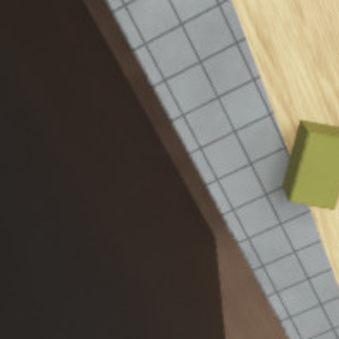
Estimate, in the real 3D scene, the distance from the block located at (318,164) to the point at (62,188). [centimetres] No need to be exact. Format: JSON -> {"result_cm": 33}
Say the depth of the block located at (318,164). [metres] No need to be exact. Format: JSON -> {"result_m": 0.41}
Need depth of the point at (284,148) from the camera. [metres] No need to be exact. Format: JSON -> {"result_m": 0.44}
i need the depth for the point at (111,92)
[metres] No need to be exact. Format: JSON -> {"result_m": 1.07}
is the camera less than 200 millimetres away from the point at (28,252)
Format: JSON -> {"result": false}
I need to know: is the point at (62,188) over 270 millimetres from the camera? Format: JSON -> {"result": true}
